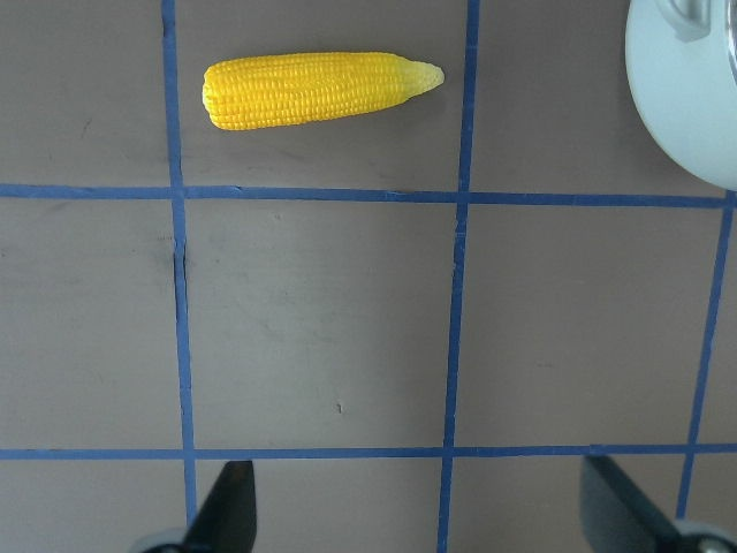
Prompt: What is the position of the corn expressed in the camera frame? Axes: x right, y up, z backward. Answer in centimetres.
Response: -5.9, 13.7, -39.0

